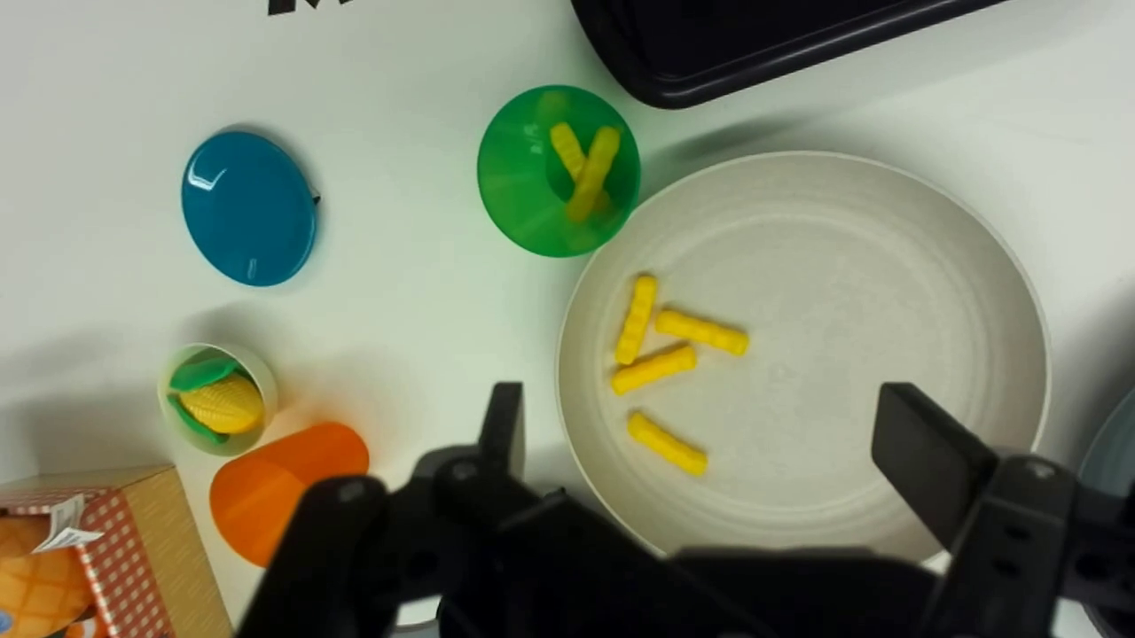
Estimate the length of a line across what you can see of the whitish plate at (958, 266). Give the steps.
Actual size ≈ 25.6 cm
Edges: (557, 345), (1048, 362)
Size in the image = sqrt((1048 - 557)^2 + (362 - 345)^2) = 491 px
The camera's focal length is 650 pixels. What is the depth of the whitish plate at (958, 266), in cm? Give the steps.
Depth = focal length * actual size / size in the image = 650 * 25.6 / 491 = 33.9 cm
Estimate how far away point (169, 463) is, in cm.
49.9
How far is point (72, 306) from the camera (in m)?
0.48
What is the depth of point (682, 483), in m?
0.41
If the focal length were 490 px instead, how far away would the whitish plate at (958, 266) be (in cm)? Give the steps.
Depth = focal length * actual size / size in the image = 490 * 25.6 / 491 = 25.5 cm
